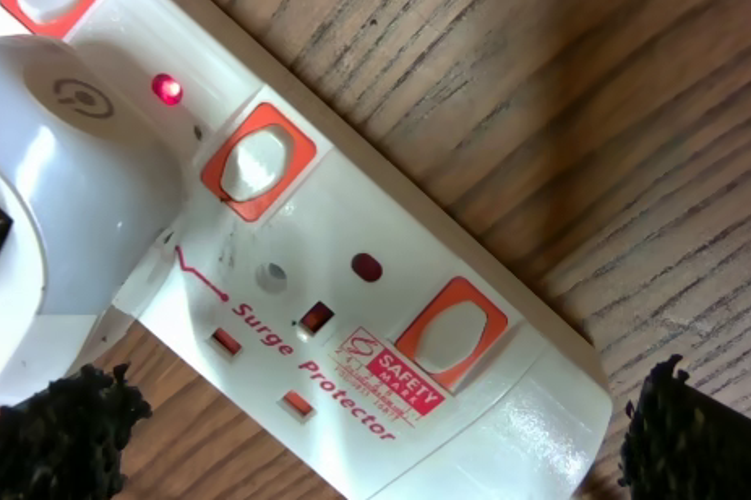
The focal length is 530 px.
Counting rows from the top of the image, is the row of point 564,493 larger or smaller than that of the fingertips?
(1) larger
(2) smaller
(1)
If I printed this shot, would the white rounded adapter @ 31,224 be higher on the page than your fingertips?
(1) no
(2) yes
(2)
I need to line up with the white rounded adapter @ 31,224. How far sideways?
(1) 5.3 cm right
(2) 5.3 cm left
(2)
